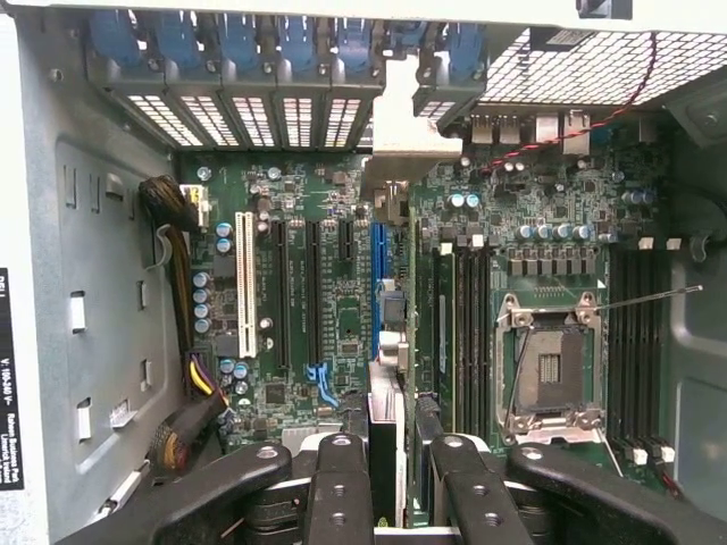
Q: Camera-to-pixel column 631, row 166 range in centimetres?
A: About 30.2 centimetres.
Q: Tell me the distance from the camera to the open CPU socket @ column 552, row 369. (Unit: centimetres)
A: About 30.0 centimetres.
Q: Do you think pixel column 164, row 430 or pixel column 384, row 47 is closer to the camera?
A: Pixel column 384, row 47.
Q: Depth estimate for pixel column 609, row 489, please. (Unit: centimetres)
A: About 8.7 centimetres.
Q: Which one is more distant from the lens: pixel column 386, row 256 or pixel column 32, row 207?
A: Pixel column 386, row 256.
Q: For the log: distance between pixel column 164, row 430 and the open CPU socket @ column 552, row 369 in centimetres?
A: About 24.0 centimetres.
